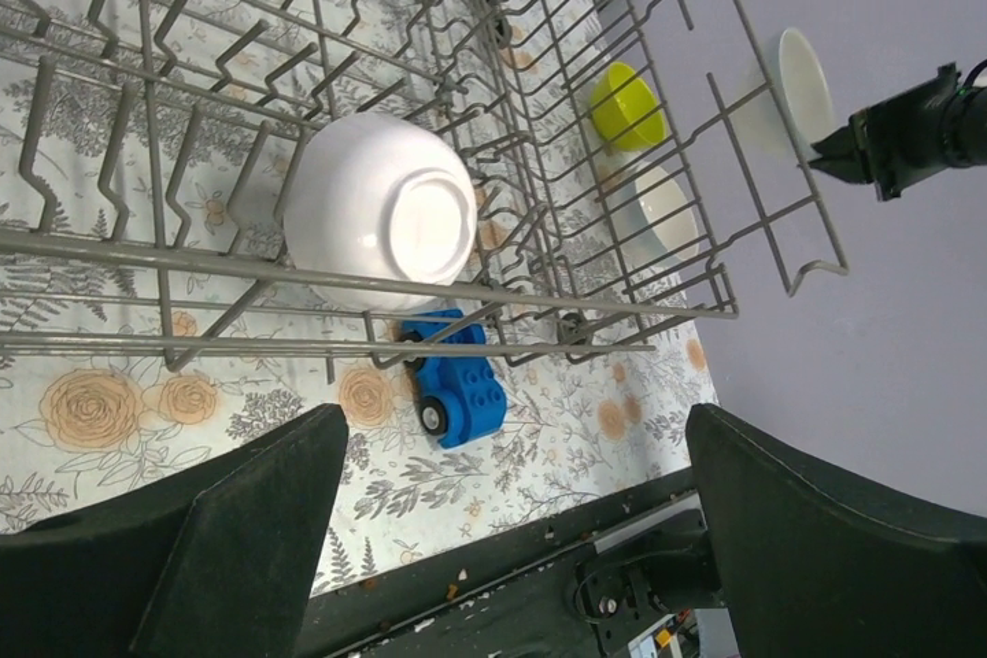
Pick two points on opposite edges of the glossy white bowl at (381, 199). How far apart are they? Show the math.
Actual span ≈ 9.4 cm
Opposite edges: (292, 185), (475, 208)
Span in the image = √((475 − 292)² + (208 − 185)²) = 184 px
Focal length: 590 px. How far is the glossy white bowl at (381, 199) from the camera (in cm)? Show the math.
Distance = focal length × actual span ÷ span in the image = 590 × 9.4 ÷ 184 = 30.1 cm
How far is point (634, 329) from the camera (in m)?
0.648
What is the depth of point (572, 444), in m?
0.512
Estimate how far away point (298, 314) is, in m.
0.367
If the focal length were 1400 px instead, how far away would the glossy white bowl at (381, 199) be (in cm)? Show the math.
Distance = focal length × actual span ÷ span in the image = 1400 × 9.4 ÷ 184 = 71.5 cm
